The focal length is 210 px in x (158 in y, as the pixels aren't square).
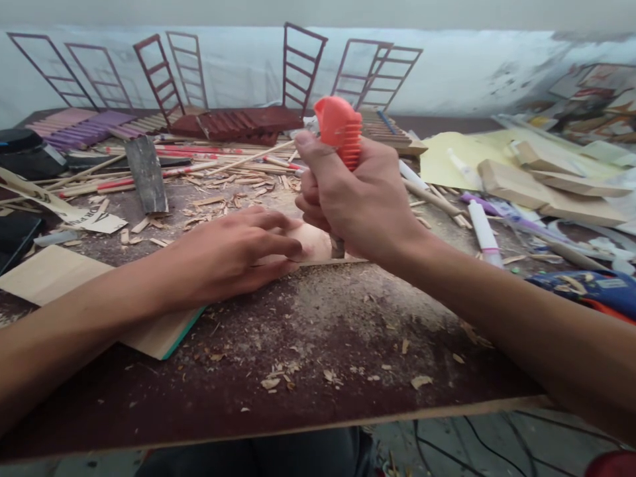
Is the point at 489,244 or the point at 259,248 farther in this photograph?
the point at 489,244

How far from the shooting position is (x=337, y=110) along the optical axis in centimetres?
13.5

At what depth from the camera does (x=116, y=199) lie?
0.706ft

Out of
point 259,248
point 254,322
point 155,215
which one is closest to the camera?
point 259,248

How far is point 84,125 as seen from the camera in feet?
0.891

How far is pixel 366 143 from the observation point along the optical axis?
14.9 cm

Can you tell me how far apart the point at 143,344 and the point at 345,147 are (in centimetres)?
22.6

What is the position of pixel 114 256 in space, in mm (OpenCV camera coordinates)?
(-200, 24, 176)

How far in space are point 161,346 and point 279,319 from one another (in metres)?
0.091

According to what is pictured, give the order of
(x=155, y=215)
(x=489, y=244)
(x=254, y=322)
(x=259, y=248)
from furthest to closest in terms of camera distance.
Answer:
1. (x=489, y=244)
2. (x=155, y=215)
3. (x=254, y=322)
4. (x=259, y=248)

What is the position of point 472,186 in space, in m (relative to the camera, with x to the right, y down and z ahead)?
(0.211, -0.099, 0.356)

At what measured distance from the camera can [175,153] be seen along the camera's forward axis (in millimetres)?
275

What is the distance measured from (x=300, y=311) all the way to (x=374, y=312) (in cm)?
6.7

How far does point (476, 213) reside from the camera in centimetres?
31.6

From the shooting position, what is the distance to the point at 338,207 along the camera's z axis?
137mm

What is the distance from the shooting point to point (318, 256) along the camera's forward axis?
0.705 ft

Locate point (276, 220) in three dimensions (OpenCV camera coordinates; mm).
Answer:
(-37, -21, 185)

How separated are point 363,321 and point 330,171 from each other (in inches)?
6.59

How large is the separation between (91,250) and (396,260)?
0.273 metres

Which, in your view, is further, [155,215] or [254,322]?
[155,215]

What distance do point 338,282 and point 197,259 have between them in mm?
140

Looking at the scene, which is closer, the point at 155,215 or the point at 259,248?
the point at 259,248

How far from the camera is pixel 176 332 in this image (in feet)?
0.467
